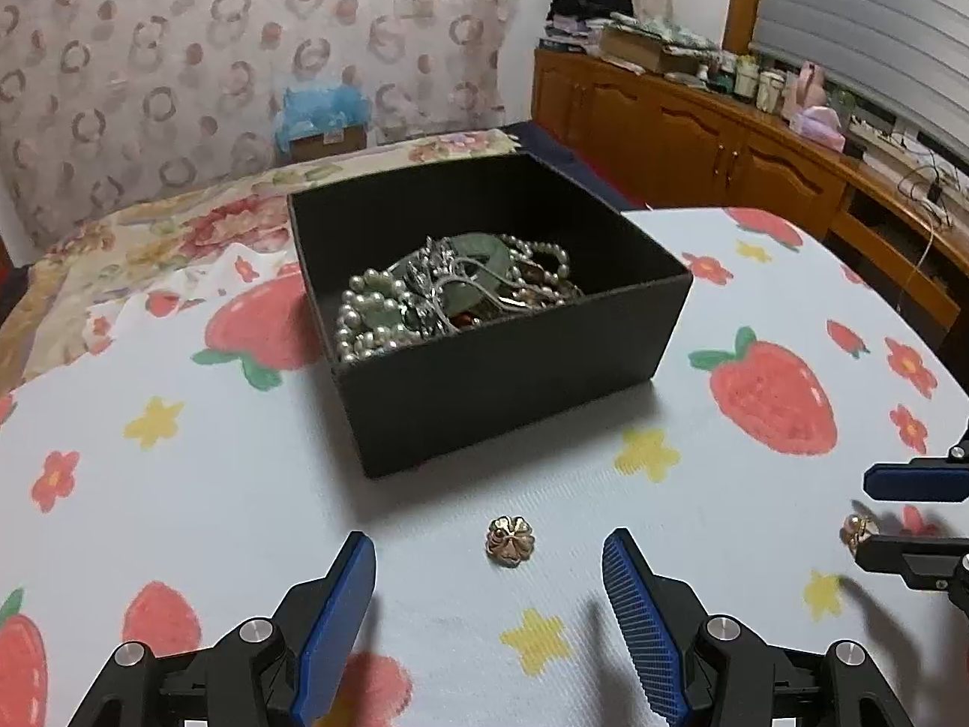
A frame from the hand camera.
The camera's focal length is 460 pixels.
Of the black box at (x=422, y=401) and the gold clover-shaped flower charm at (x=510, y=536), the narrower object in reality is the gold clover-shaped flower charm.
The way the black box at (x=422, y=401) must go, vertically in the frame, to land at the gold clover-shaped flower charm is down.
